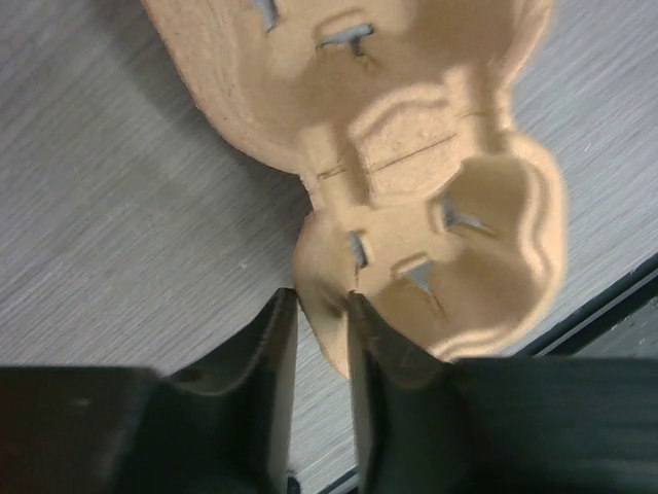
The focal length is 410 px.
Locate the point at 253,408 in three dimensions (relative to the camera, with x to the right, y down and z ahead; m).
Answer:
(-0.013, 0.026, 0.066)

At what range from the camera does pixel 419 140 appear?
4.76 inches

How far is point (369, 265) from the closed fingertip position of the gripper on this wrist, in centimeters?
2.3

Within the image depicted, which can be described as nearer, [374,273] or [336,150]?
[336,150]

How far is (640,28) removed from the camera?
17.5 cm

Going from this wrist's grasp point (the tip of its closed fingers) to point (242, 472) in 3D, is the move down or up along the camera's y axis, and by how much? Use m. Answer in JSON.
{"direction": "down", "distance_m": 0.020}

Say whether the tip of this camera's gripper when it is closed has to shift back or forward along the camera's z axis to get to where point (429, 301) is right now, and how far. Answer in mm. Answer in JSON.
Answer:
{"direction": "forward", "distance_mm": 21}

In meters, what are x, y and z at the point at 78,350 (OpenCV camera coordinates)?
(-0.111, 0.045, 0.177)

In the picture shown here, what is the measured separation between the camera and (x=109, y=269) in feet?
0.534

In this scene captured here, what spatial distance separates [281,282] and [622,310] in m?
0.250

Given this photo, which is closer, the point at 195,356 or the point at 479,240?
the point at 479,240

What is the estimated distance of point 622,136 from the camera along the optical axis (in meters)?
0.202

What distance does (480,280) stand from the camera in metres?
0.171

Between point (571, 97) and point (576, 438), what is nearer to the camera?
point (576, 438)

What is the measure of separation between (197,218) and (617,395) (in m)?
0.153

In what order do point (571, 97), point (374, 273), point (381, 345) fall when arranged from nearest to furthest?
point (381, 345)
point (374, 273)
point (571, 97)

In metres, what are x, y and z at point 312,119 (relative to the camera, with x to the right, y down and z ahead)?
(-0.005, -0.038, 0.120)

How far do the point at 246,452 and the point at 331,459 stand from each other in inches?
9.09

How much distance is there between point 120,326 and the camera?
0.177 meters

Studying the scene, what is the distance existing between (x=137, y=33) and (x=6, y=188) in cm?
7.1

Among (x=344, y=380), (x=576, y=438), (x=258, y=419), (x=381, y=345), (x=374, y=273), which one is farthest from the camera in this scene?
(x=344, y=380)

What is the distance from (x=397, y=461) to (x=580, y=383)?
0.040 m

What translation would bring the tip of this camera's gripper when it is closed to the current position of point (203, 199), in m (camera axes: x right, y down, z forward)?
(-0.047, -0.038, 0.010)

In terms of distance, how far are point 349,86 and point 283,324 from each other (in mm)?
77

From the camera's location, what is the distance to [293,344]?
0.142m

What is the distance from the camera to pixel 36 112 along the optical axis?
0.131 meters

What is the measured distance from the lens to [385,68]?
0.425ft
